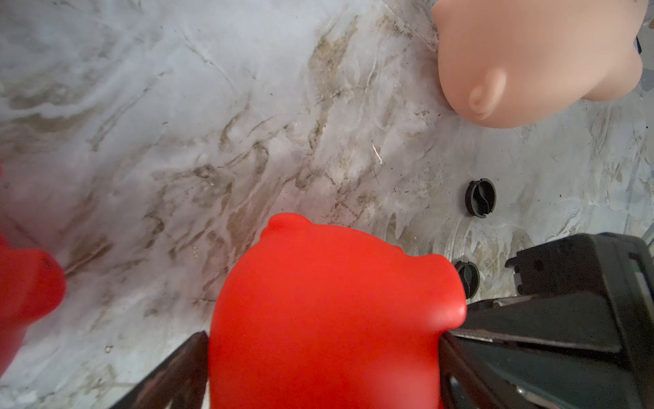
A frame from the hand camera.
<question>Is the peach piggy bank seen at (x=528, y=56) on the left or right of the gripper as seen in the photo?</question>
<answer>right</answer>
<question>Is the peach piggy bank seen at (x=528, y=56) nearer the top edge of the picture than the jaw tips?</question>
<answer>yes</answer>
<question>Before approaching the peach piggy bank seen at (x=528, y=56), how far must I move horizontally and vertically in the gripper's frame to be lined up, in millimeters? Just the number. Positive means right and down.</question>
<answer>[117, -103]</answer>
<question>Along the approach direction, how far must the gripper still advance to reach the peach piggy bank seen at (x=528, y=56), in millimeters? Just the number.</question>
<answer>92</answer>
